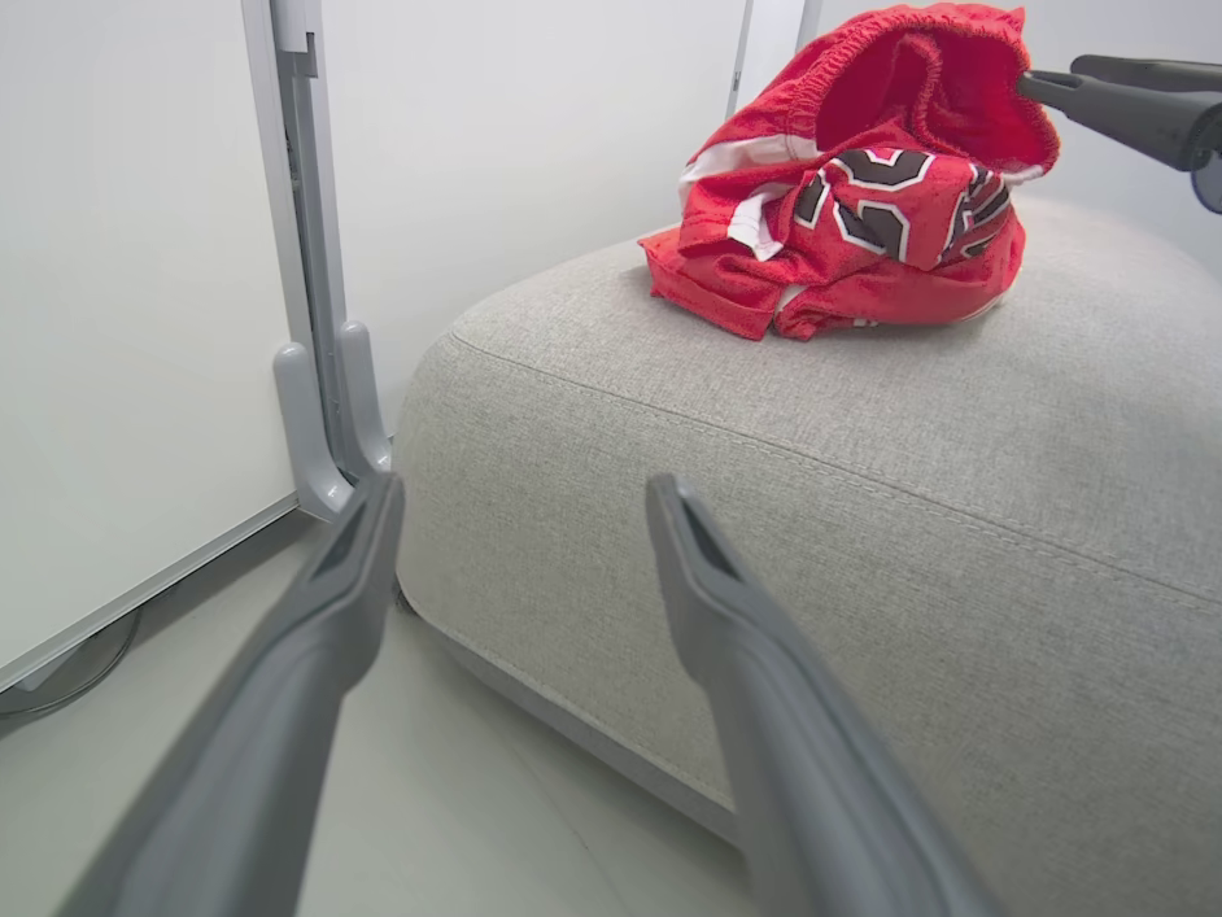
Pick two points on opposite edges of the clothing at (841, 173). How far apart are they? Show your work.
Real size ≈ 18.9 cm
Edge pixels: (678, 192), (1058, 149)
Apparent size = √((1058 − 678)² + (192 − 149)²) = 382 px
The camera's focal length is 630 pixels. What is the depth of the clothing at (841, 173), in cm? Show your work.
Depth = focal length × real size / apparent size = 630 × 18.9 / 382 = 31.2 cm
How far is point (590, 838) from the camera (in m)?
0.47
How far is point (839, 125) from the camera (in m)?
0.33
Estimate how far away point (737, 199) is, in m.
0.35
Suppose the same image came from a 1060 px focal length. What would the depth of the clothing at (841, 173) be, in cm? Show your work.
Depth = focal length × real size / apparent size = 1060 × 18.9 / 382 = 52.4 cm
